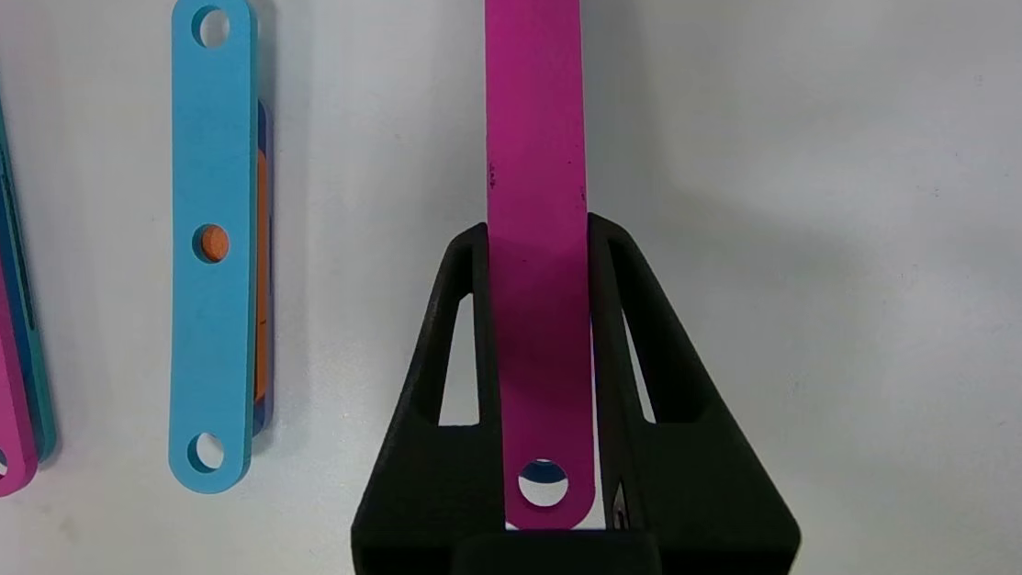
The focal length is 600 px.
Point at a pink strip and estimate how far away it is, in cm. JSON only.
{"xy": [537, 204], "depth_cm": 12.1}
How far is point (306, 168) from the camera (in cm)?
14.8
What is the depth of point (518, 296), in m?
0.121
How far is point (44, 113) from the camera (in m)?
0.158
